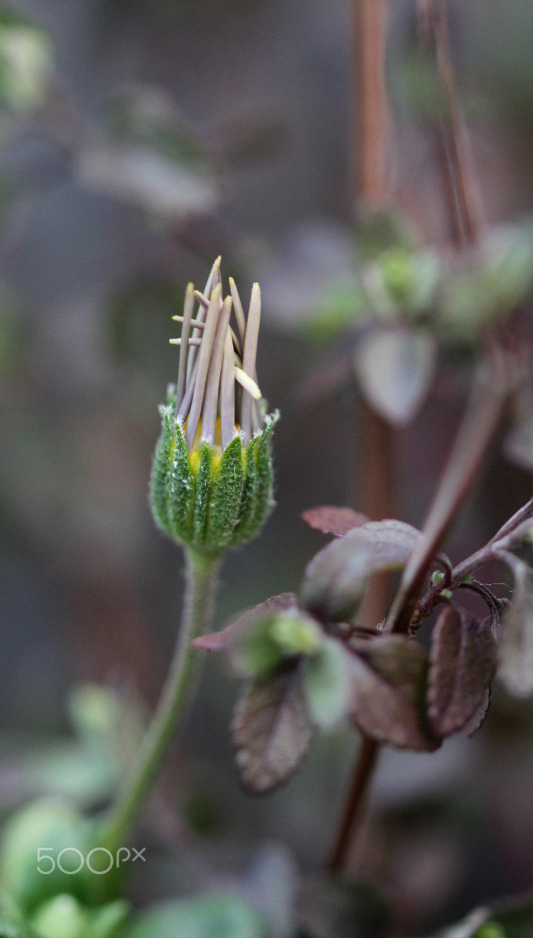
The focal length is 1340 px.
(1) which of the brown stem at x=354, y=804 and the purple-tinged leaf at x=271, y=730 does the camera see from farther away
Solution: The brown stem
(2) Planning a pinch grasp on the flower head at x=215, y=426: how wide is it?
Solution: 0.3 inches
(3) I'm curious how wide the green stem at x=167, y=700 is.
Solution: 0.1 inches
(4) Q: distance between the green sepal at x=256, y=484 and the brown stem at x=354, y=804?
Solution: 1.4 inches
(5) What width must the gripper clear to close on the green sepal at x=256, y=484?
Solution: 0.1 inches
